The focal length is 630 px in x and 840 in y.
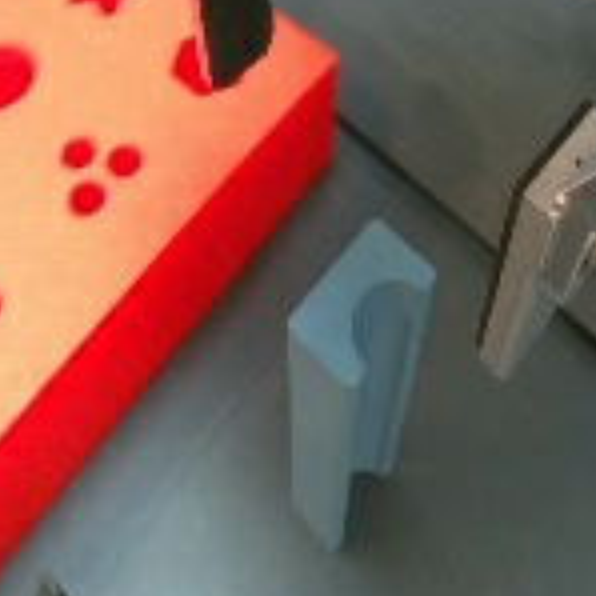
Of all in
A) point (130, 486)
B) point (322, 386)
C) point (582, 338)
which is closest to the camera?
point (322, 386)

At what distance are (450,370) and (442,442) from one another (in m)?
0.027

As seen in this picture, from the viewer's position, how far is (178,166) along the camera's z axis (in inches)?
10.28

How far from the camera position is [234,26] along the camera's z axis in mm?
140

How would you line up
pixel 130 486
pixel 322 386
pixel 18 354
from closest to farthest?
pixel 322 386
pixel 18 354
pixel 130 486

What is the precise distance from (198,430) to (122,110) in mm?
110

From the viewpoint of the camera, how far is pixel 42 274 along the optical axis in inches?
9.34

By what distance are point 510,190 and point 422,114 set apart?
0.174 ft

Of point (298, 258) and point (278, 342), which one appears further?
point (298, 258)

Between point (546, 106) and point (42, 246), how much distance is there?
22.0 centimetres

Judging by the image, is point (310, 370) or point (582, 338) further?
point (582, 338)

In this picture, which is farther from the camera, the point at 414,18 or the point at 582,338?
the point at 414,18

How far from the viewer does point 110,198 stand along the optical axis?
254mm

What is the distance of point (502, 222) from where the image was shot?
0.958 feet

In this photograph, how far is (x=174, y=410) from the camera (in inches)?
10.57

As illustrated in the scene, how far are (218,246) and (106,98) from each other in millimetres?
71

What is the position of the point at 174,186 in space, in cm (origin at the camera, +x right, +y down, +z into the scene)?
(-5.0, -3.4, 25.6)

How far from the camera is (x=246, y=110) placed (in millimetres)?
276

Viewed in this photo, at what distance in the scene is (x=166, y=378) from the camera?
10.83 inches

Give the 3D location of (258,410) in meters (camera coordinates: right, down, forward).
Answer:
(-0.017, 0.036, 0.268)

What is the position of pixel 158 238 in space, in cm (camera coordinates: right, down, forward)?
(-5.4, -1.7, 24.5)

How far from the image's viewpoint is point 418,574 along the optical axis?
9.33 inches

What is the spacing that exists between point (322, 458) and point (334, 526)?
37mm
